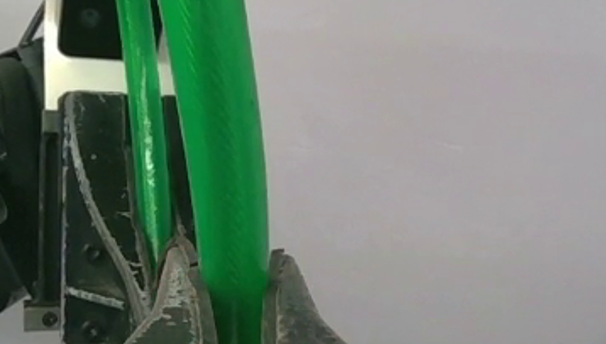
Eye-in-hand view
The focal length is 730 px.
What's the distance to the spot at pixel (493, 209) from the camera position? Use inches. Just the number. 33.7
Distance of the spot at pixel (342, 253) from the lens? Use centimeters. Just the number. 83.9
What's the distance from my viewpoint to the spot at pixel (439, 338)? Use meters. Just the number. 0.913
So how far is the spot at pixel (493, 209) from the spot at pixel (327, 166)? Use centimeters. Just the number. 20.7
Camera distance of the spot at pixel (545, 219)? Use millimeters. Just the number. 876
